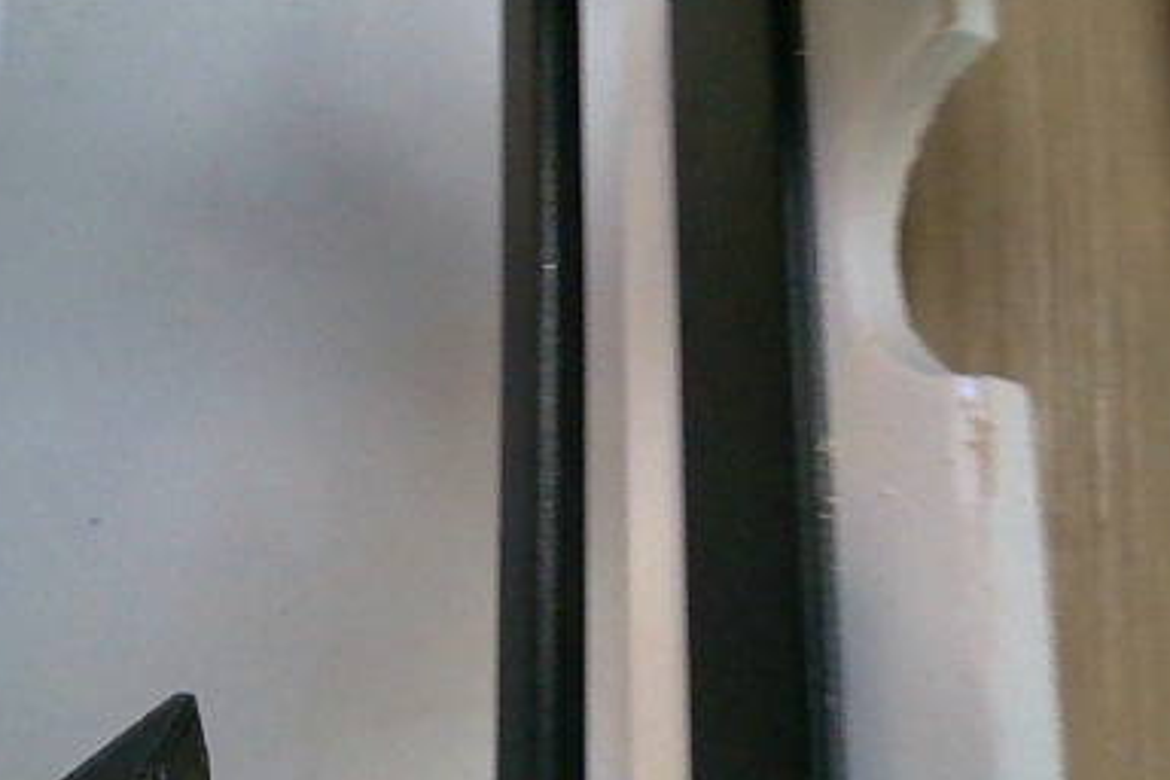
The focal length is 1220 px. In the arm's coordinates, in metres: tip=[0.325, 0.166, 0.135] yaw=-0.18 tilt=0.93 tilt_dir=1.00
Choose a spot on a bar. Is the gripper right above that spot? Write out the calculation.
Bar: at (537, 382)
Spot straight below the gripper: (504, 755)
Gap right in the image ≈ 0.002 m
Gap up in the image ≈ 0.042 m
Image right, in the arm's axes = (cos(yaw), sin(yaw)) = (cos(-0.18), sin(-0.18)) = (0.984, -0.179)
Image up, in the arm's axes = (-sin(yaw), cos(yaw)) = (0.179, 0.984)
Move = gap right × image right + gap up × image up = 0.002 × (0.984, -0.179) + 0.042 × (0.179, 0.984) = (0.009, 0.041) m
Goal = tip + move = (0.325, 0.166) + (0.009, 0.041) = (0.334, 0.207) m
Length of the move = √(0.009² + 0.041²) = 0.042 m
Lined up (within 0.02 m)? 0.042 ≥ 0.02, so no
